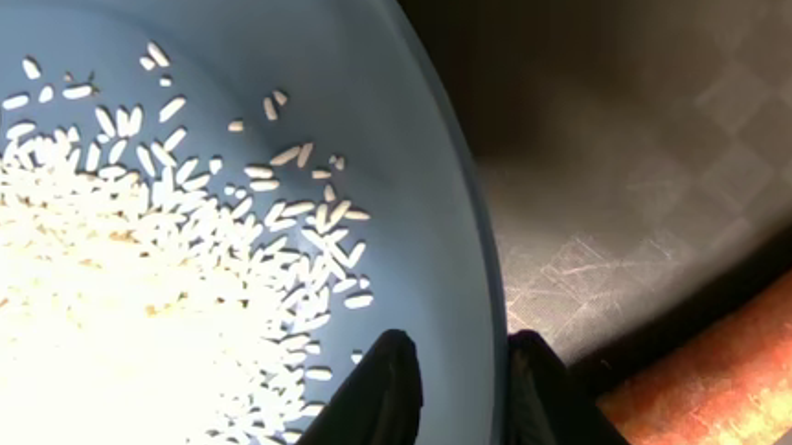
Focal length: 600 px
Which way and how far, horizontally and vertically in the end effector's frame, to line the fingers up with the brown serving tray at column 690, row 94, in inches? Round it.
2 inches right / 1 inch up.
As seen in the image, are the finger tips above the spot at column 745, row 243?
No.
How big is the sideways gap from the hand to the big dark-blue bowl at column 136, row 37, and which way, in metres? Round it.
0.07 metres left.
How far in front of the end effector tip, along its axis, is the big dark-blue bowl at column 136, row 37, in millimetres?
51 millimetres.
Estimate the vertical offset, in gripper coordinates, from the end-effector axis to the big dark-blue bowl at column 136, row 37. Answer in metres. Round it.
0.04 metres up.
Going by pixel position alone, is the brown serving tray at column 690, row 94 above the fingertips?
Yes.
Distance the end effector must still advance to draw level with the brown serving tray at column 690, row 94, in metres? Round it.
0.05 metres.
